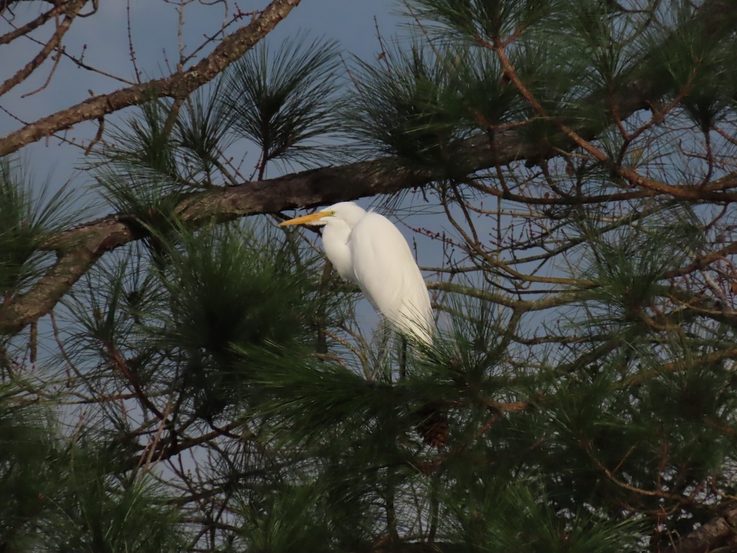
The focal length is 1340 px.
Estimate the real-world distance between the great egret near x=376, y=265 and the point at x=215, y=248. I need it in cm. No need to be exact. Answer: ~88 cm
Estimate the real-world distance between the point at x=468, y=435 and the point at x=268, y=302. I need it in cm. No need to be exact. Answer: ~40 cm
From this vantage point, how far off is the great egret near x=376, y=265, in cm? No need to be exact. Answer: ~307 cm
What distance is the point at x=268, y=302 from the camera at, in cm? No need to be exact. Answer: ~223 cm
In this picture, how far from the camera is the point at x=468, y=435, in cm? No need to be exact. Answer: ~213 cm
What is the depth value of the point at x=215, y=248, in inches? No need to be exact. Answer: ~88 in
